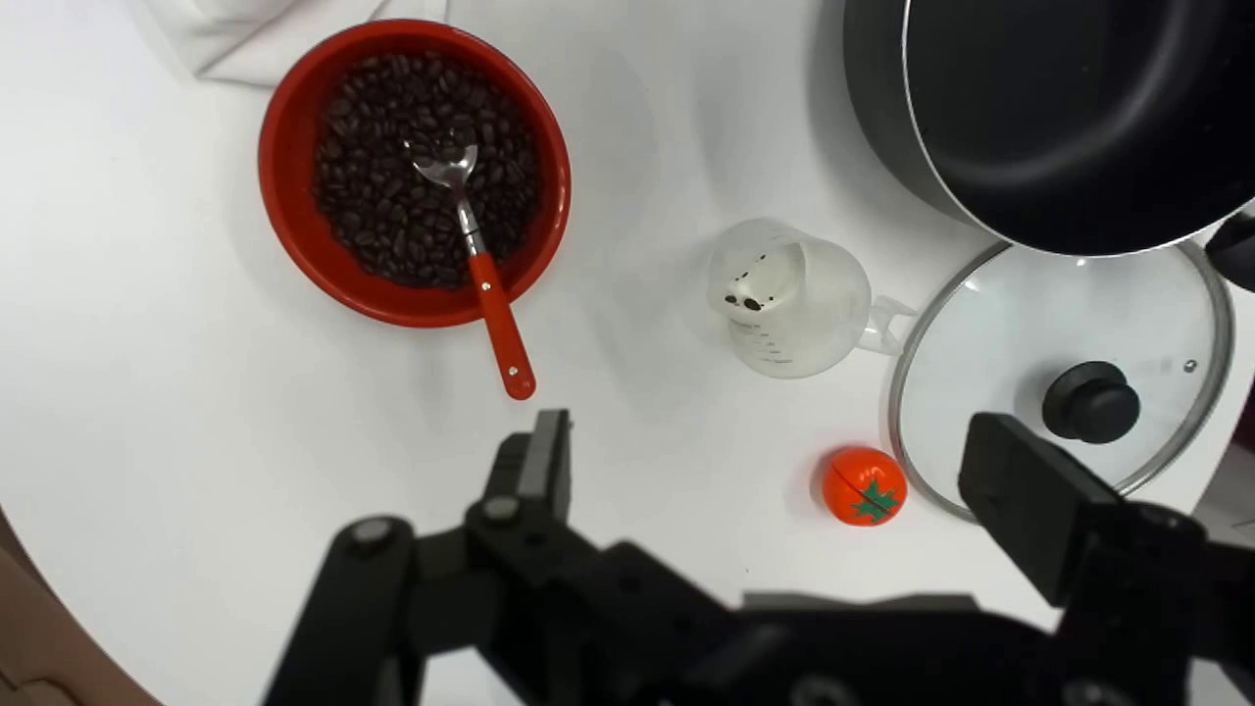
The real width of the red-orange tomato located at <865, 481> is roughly 0.058 m.
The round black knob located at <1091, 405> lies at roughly 0.495 m from the camera.
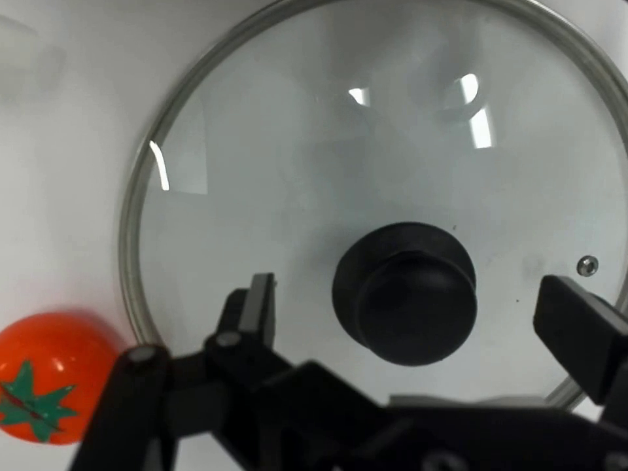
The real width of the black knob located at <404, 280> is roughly 0.061 m.
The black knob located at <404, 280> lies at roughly 0.197 m from the camera.
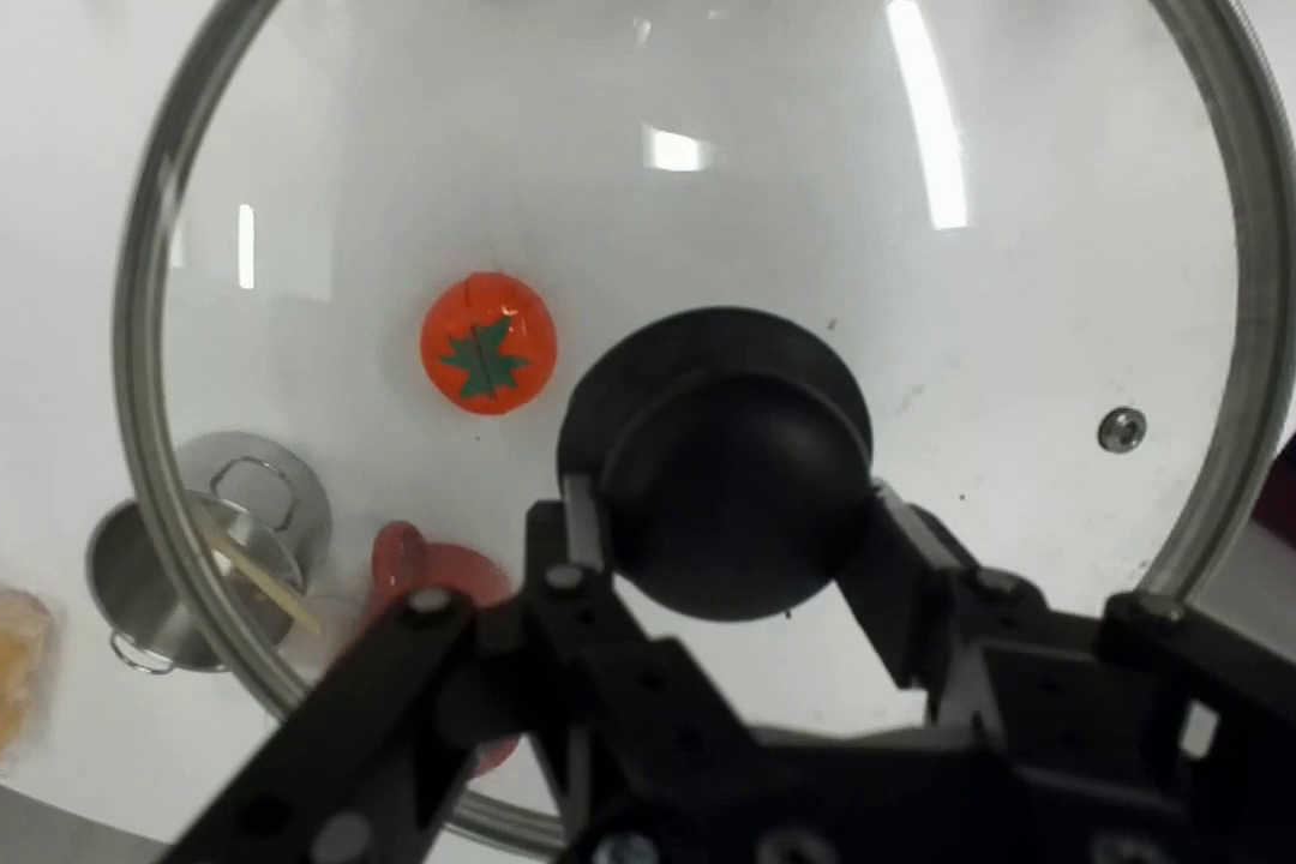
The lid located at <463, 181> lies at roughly 0.386 m from the camera.
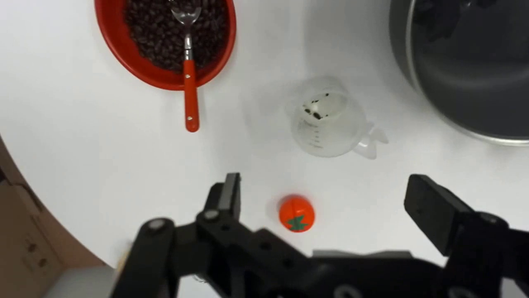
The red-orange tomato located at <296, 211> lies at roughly 0.498 m from the camera.
